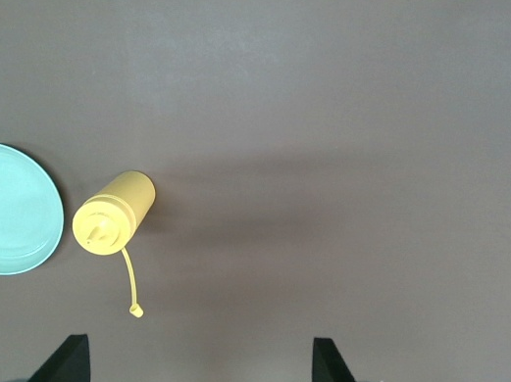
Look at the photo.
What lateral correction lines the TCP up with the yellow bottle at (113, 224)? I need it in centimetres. 10.9 cm left
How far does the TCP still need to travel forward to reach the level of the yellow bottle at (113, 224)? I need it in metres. 0.237 m
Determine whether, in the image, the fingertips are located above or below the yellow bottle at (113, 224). below
